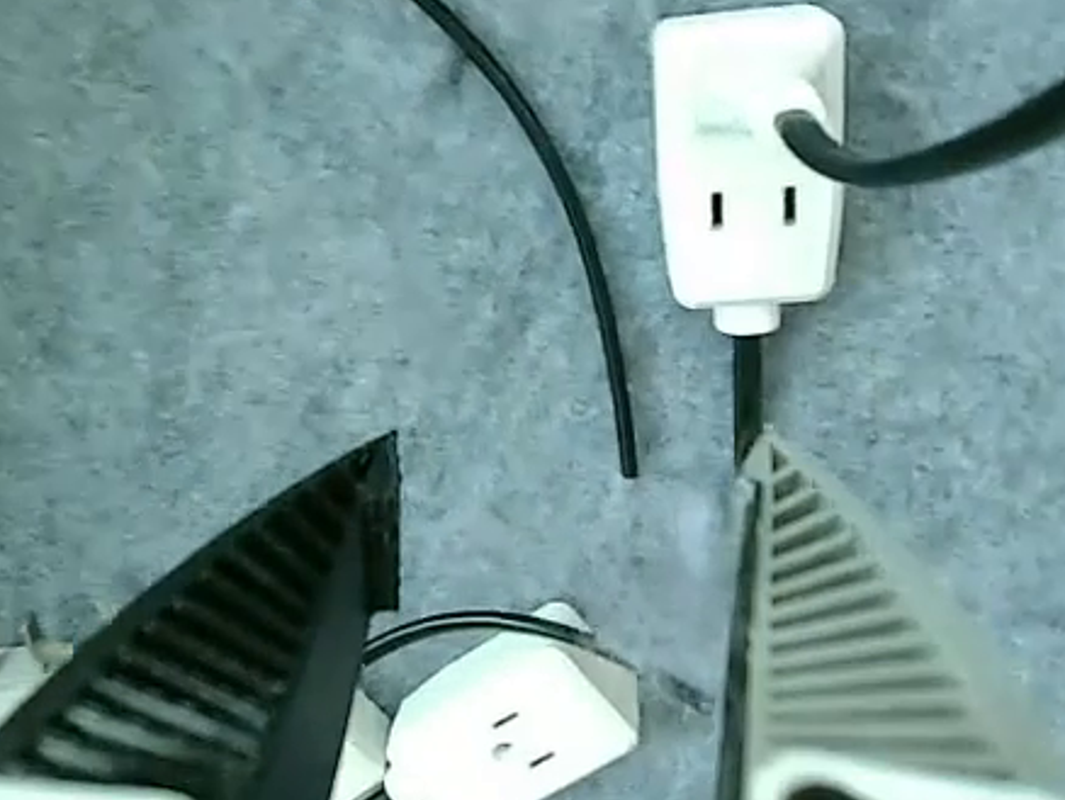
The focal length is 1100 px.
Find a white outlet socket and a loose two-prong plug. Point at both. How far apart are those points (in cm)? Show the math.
White outlet socket: at (747, 195), depth ≈ 17.9 cm
Loose two-prong plug: at (3, 662), depth ≈ 26.6 cm
Gap in the image plane ≈ 18.8 cm
Depth gap = 26.6 - 17.9 = 8.7 cm
Straight-line distance = √(gap in the image plane² + depth gap²) = √(18.8² + 8.7²) = 20.7 cm
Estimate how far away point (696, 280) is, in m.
0.187
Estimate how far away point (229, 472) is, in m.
0.235
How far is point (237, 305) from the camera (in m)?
0.222
